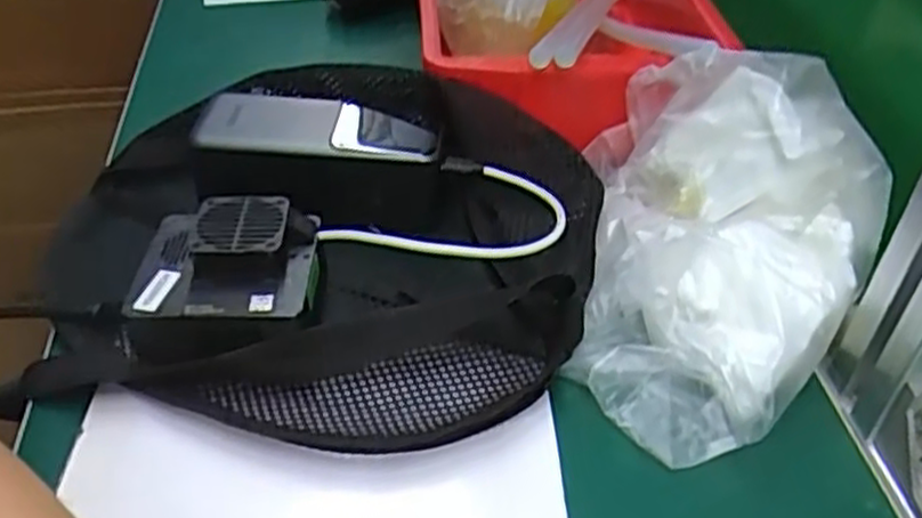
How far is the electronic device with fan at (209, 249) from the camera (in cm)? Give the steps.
Edges: (135, 274), (318, 275)
Real size ≈ 8.2 cm
Apparent size = √((318 − 135)² + (275 − 274)²) = 183 px
Focal length ≈ 850 px
Depth = focal length × real size ÷ apparent size = 850 × 8.2 ÷ 183 = 38.1 cm
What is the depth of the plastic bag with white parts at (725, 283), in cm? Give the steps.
Edges: (714, 47), (714, 458)
Real size ≈ 18.4 cm
Apparent size = 458 − 47 = 411 px
Depth = focal length × real size ÷ apparent size = 850 × 18.4 ÷ 411 = 38.1 cm
